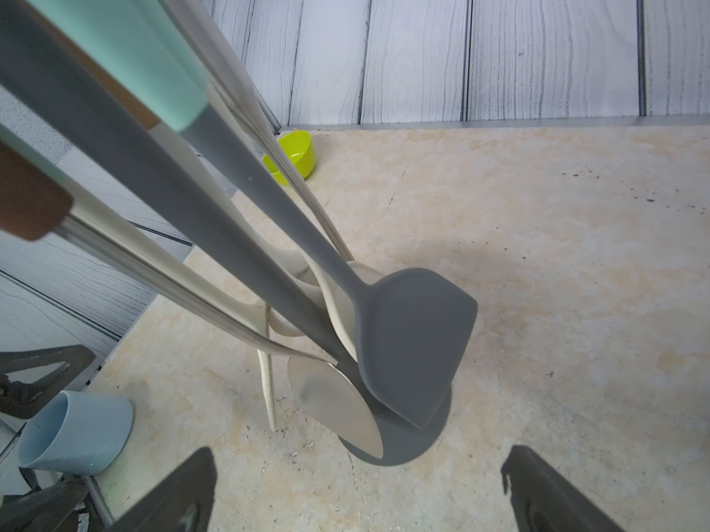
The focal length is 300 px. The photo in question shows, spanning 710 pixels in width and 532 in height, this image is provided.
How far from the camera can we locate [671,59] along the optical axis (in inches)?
12.82

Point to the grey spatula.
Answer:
(413, 341)

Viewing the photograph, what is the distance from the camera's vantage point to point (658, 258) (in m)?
0.277

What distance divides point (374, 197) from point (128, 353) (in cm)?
51.9

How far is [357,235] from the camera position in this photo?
46.3cm

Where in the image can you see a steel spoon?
(335,409)

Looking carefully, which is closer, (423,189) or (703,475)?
(703,475)

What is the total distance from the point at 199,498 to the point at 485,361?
0.915 ft

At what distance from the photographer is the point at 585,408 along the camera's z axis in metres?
0.242

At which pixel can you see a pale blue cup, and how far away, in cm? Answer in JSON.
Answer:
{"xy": [76, 430], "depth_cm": 39.1}

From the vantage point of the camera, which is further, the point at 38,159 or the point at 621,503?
the point at 621,503

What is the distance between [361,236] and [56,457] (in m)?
0.479

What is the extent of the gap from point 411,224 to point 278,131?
50.5 cm

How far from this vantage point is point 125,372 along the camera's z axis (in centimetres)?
52.9

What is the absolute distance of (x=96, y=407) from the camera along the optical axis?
41.9 centimetres

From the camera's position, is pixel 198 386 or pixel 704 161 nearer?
pixel 704 161

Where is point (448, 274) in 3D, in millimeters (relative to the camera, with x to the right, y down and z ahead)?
(116, 11, 362)

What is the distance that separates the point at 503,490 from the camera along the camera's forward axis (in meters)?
0.236

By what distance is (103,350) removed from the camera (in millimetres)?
608

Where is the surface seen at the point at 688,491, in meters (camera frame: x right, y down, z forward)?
(0.238, 0.149, 0.195)
